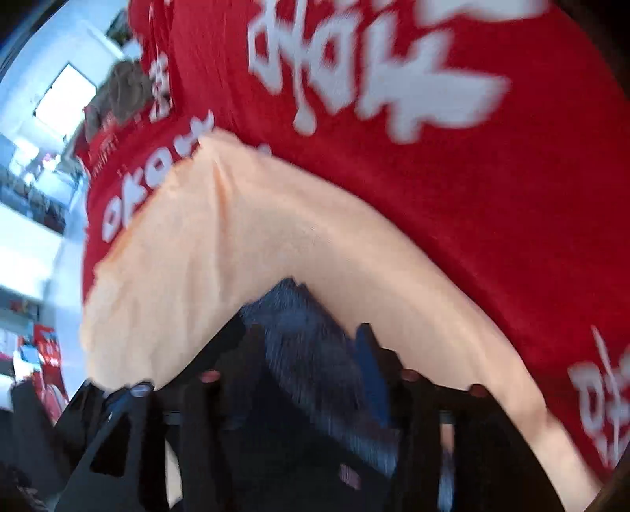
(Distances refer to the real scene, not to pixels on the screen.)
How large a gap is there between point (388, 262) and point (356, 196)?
0.066m

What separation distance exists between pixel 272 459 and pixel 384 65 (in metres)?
0.251

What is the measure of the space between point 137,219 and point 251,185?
18.8 centimetres

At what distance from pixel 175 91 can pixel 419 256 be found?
64.8cm

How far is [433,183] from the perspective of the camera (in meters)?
0.129

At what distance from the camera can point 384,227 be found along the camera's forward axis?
18.3 centimetres

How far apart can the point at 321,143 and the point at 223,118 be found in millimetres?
221

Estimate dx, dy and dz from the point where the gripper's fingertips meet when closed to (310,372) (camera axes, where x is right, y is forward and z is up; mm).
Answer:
(-1, 9, -26)

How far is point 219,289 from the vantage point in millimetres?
207

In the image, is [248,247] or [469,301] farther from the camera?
[248,247]

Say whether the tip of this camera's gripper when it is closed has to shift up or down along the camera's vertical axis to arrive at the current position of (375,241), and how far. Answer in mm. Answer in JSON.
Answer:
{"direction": "up", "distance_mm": 58}

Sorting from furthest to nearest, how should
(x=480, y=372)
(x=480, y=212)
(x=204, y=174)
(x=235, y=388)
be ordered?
1. (x=204, y=174)
2. (x=480, y=372)
3. (x=480, y=212)
4. (x=235, y=388)

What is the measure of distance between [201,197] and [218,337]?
168mm

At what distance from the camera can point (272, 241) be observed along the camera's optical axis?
210mm

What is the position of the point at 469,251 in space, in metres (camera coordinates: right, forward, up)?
(0.110, 0.141, 0.012)

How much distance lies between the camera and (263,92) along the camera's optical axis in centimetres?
18.7

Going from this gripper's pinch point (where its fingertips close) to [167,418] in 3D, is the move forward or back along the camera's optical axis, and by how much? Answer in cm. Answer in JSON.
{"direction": "back", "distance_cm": 6.7}

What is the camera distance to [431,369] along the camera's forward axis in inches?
5.91

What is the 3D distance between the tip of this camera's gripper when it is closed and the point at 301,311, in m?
0.030

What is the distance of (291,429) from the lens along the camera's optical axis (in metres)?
0.135

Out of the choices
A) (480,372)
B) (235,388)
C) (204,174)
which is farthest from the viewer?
(204,174)

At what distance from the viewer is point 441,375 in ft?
0.483

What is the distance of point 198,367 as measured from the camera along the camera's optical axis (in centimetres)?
16.4

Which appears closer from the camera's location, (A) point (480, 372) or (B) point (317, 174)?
(A) point (480, 372)

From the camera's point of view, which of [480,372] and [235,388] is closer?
[235,388]

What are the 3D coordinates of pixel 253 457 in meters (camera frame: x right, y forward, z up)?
(-0.040, 0.132, -0.136)

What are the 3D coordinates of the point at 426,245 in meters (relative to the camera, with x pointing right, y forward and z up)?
(0.092, 0.176, 0.018)
